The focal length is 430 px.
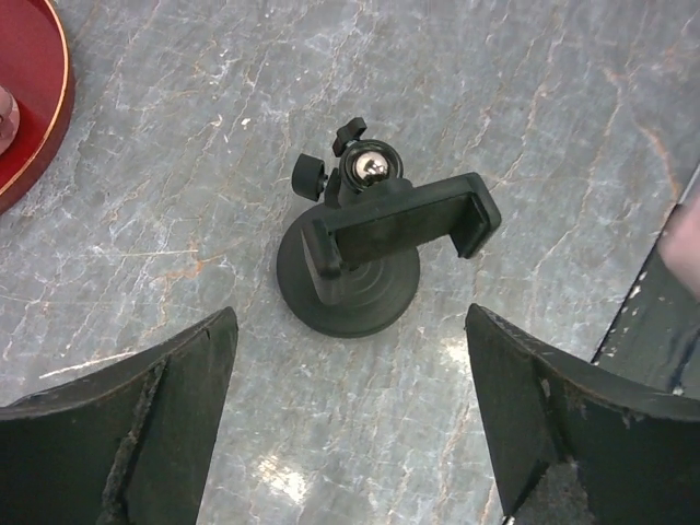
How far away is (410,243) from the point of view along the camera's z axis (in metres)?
0.18

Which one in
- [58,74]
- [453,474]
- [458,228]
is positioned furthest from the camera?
[58,74]

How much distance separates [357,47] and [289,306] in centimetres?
25.4

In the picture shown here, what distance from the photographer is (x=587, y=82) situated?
40.8cm

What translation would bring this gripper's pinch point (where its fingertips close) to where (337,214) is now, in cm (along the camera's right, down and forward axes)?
(-0.5, -3.6, 0.3)

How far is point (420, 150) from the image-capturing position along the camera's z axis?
1.241 ft

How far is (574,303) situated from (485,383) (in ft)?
0.86

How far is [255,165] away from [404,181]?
22.7cm

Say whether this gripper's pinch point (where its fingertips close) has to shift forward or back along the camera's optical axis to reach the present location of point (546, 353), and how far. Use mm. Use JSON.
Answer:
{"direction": "back", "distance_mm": 50}

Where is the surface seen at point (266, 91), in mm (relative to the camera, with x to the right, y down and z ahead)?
(-81, -156, 385)

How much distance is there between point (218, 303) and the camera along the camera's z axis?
13.12 inches

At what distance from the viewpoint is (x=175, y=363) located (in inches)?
3.96

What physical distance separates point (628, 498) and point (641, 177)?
40.3 centimetres

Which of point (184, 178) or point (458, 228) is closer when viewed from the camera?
point (458, 228)

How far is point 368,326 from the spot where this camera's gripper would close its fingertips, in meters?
0.18

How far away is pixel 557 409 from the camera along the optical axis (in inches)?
3.21

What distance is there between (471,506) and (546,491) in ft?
0.84

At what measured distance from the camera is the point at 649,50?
42.2 cm

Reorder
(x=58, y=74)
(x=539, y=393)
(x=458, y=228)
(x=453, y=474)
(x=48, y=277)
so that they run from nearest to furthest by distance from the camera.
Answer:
(x=539, y=393), (x=458, y=228), (x=453, y=474), (x=48, y=277), (x=58, y=74)

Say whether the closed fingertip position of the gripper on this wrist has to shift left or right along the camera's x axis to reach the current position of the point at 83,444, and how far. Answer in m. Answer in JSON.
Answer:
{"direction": "left", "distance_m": 0.042}

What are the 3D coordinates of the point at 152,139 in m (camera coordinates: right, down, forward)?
(-0.175, -0.107, 0.366)

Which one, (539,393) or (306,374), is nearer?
(539,393)

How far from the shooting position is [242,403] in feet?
1.03

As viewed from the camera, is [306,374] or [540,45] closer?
[306,374]

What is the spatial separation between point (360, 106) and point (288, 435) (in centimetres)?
28.2

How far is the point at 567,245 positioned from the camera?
362 millimetres

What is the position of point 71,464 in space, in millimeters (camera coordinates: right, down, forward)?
(-43, 31, 65)
